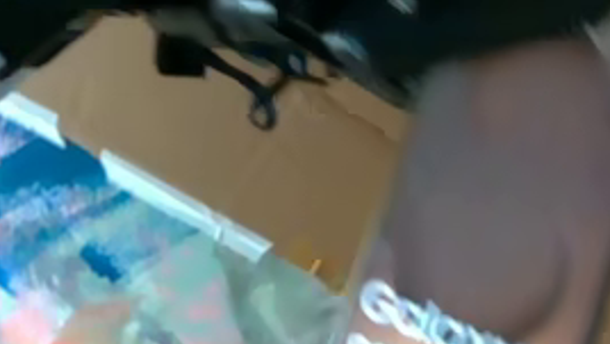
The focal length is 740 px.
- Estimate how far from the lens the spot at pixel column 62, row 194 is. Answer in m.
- 0.917 metres
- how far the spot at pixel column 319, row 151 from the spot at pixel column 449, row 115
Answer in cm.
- 60.9 centimetres
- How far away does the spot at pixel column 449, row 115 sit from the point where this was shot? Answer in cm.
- 23.0 centimetres
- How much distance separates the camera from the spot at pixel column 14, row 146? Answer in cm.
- 89.2 centimetres
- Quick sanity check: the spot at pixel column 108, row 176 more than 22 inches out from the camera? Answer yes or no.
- Yes
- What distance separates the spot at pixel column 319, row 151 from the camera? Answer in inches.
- 33.0 inches
